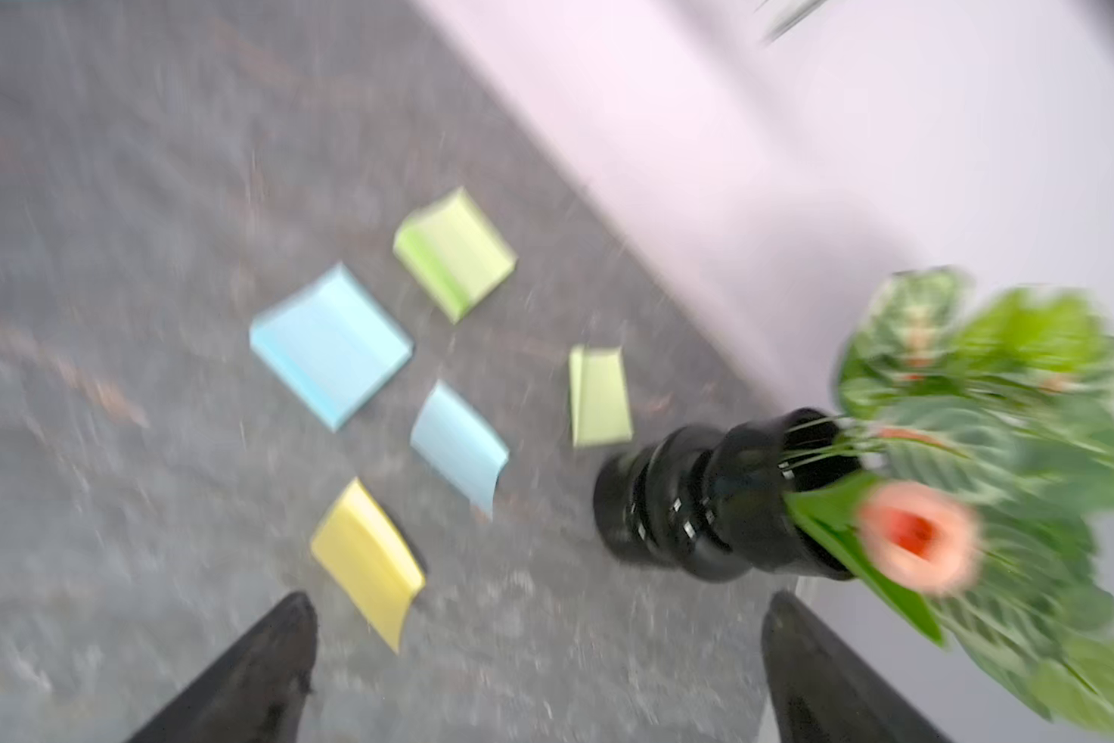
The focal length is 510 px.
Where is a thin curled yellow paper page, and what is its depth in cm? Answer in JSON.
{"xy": [366, 559], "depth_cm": 33.3}
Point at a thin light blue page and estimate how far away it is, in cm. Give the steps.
Pixel: (460, 445)
Edge pixels: (440, 474), (488, 424)
Size in the image = sqrt((488 - 440)**2 + (474 - 424)**2) = 69 px
Actual size ~ 5.2 cm
Distance from the camera = focal length * actual size / size in the image = 510 * 5.2 / 69 = 38.4 cm
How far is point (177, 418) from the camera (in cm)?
30.8
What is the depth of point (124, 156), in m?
0.340
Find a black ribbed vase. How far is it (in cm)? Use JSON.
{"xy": [699, 499], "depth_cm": 34.5}
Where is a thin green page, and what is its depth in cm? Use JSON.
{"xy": [598, 398], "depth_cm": 46.9}
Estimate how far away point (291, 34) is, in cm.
43.6
